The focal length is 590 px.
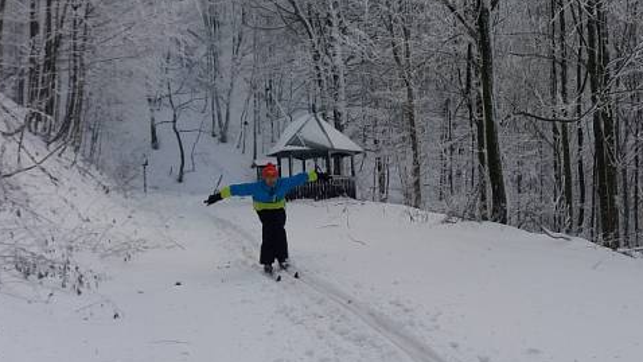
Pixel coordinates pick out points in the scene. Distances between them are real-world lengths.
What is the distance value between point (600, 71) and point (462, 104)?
1203cm

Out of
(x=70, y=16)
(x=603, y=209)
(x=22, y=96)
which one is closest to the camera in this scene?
(x=603, y=209)

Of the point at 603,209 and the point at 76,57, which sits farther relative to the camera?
the point at 76,57

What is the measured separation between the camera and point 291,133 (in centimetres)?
2560

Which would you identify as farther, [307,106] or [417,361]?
[307,106]

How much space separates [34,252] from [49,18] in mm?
11147

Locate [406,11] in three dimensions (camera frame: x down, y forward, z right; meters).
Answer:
(-5.94, 20.66, 3.04)

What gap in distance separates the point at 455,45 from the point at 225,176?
26812 mm

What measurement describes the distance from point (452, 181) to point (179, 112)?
29.2 metres

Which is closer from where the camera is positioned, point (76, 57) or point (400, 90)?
point (76, 57)

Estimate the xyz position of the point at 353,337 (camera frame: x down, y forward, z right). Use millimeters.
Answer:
(1567, 5827, 325)

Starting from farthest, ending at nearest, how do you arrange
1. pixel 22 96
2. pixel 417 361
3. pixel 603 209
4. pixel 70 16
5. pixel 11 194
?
1. pixel 22 96
2. pixel 70 16
3. pixel 603 209
4. pixel 11 194
5. pixel 417 361

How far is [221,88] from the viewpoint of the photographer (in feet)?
157

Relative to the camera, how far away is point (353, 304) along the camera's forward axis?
23.6ft

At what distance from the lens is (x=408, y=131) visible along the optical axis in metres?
24.9

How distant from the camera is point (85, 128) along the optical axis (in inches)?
1433

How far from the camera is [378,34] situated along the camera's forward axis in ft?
76.1

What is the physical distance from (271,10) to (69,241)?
25.1 m

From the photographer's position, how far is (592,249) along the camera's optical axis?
9.31 m

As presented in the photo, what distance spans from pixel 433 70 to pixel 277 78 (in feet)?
74.2

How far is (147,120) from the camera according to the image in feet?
159

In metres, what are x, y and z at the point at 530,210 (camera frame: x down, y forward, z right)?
(0.83, 16.01, 5.92)

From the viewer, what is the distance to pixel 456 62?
21452 mm
